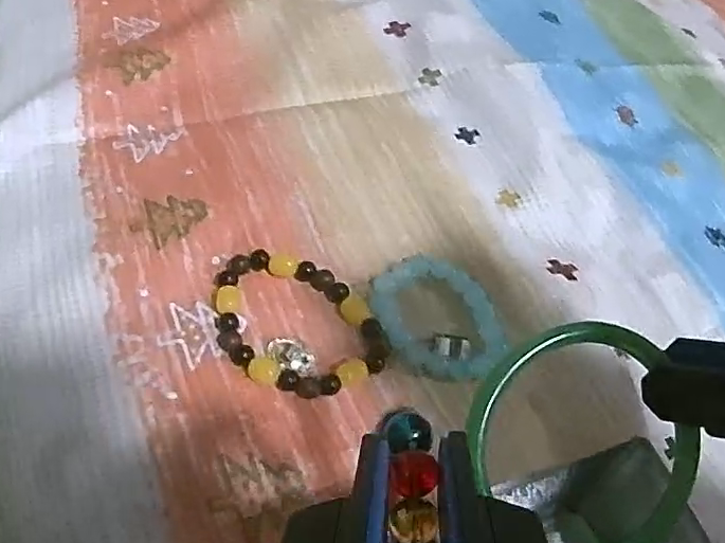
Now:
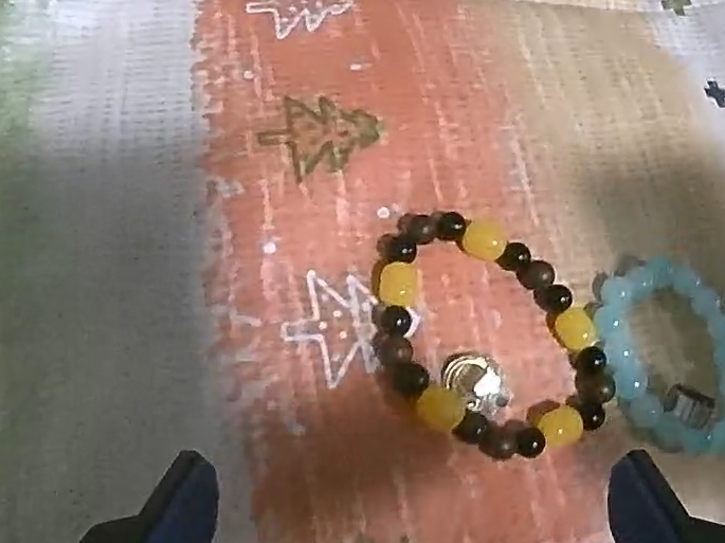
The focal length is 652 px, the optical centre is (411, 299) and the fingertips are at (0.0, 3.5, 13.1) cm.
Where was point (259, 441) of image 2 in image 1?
[148, 406]
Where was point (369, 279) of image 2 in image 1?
[210, 302]
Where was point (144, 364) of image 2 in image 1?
[72, 377]
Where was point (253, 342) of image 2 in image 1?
[139, 350]
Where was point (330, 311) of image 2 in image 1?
[187, 325]
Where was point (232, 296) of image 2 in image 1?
[123, 326]
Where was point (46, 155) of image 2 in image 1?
out of view
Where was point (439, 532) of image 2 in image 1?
[275, 449]
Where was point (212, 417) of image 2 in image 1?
[117, 398]
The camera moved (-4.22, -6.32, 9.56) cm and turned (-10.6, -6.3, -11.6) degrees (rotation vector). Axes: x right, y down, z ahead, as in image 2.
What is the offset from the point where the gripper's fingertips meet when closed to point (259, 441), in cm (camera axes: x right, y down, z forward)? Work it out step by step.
In image 1: (148, 406)
Lens distortion: large, but it has little effect on this depth
Corrected for the turn = (148, 406) rotated by (10.6, 6.3, 11.6) degrees = (226, 238)
Shift in y = 238 - 441 = -203 px
Pixels from centre = 238 - 299 = -61 px
Depth = (focal length · move down - pixels from centre · move ahead) / shift = (652 · (-6.32) - (-61) · 9.56) / (-203) = (-4120.64 - (-583.16)) / (-203) = -3537.48 / (-203) = 17.4 cm
Right of the camera ≈ -4.2 cm
Down from the camera ≈ 3.9 cm
From the fingertips = (right, down, depth) - fingertips = (-4.2, 3.9, 17.4) - (0.0, 3.5, 13.1) = (-4.2, 0.4, 4.3) cm
Between the fingers? no
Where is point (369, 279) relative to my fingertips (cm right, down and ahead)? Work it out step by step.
In image 1: (210, 302)
Lens distortion: small
Corrected for the turn = (210, 302) rotated by (10.6, 6.3, 11.6) degrees = (298, 149)
Shift in y = 149 - 279 = -130 px
Pixels from centre = 149 - 299 = -150 px
Depth = (focal length · move down - pixels from centre · move ahead) / shift = (652 · (-6.32) - (-150) · 9.56) / (-130) = (-4120.64 - (-1434)) / (-130) = -2686.64 / (-130) = 20.7 cm
Right of the camera = (x - centre x) · depth / focal length = (369 - 411) · 20.7 / 652 = -1.3 cm
Down from the camera = (y - centre y) · depth / focal length = (279 - 299) · 20.7 / 652 = -0.6 cm
From the fingertips = (right, down, depth) - fingertips = (-1.3, -0.6, 20.7) - (0.0, 3.5, 13.1) = (-1.3, -4.1, 7.6) cm
Between the fingers? no
